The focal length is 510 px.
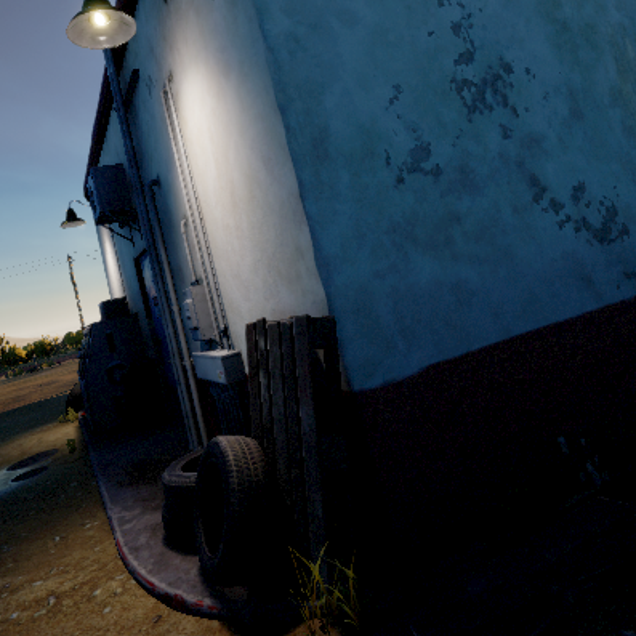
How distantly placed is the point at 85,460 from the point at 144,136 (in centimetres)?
391

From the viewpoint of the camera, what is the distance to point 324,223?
7.81ft

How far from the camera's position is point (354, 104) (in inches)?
98.3

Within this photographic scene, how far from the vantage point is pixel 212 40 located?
2776mm

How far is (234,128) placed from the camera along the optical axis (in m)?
2.80

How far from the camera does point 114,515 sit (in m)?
3.86

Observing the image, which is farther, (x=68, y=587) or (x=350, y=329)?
(x=68, y=587)

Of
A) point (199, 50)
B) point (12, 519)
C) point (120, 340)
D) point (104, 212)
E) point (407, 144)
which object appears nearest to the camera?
point (407, 144)

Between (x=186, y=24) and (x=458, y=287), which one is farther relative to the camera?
(x=186, y=24)

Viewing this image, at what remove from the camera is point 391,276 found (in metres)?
2.54

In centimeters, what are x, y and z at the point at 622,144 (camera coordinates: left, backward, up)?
(-189, -341, 111)

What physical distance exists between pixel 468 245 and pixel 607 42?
75.4 inches

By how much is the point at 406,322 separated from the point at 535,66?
6.05ft

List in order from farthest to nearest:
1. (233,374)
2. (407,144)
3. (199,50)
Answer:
(233,374)
(199,50)
(407,144)

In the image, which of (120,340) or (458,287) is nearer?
(458,287)

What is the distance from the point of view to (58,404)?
1300 centimetres

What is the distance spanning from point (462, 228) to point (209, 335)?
6.89ft

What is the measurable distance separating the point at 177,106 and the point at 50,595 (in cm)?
329

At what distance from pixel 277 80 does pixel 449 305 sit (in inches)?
54.6

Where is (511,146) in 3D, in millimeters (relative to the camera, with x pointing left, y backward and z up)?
(-1077, -2973, 980)

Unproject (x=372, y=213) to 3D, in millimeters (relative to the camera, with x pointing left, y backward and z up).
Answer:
(-256, -2509, 515)

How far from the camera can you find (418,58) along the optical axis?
8.87ft

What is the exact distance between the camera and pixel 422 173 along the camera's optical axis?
8.74 ft
